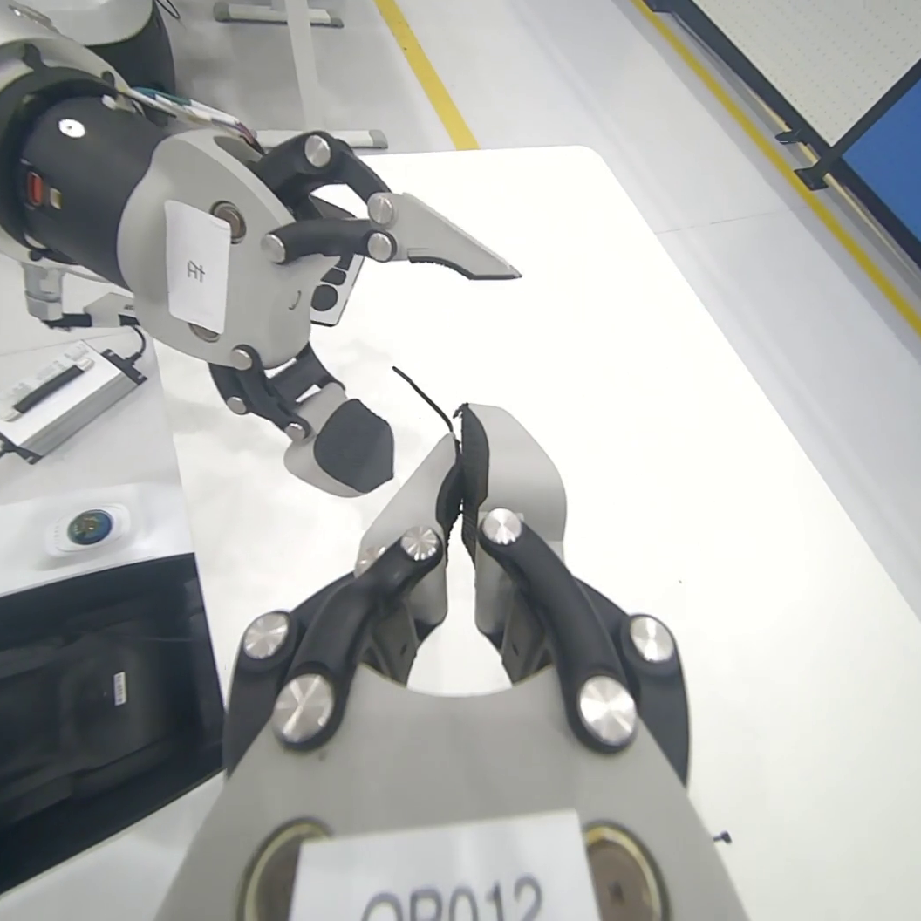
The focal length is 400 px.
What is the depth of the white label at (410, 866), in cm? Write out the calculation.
True span: about 3.2 cm
Endpoints: (298, 866), (587, 866)
Span in pixels = 587 - 298 = 289 px
Distance from the camera = focal length * true span / span in pixels = 400 * 3.2 / 289 = 4.4 cm
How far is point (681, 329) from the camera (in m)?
0.463
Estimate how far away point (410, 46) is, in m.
1.669
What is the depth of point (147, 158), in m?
0.122
